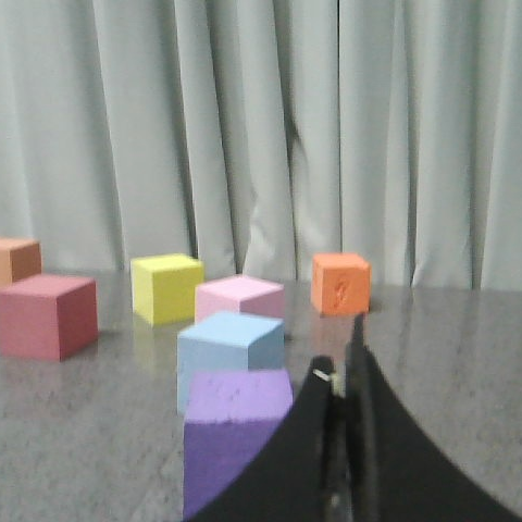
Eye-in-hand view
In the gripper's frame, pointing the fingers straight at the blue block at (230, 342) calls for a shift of 7.8 cm left and 12.4 cm down.
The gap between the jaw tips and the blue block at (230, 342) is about 27.4 cm.
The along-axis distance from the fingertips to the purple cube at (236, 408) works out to 14.2 cm.
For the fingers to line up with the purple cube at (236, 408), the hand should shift 5.6 cm left.
